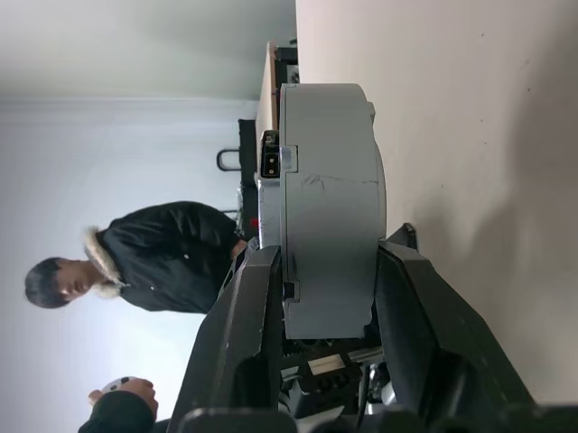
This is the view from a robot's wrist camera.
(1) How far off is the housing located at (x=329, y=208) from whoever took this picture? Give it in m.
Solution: ~0.091 m
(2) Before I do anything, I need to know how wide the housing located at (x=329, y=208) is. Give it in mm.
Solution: ~27 mm
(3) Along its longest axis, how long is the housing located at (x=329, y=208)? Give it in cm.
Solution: ~7.9 cm
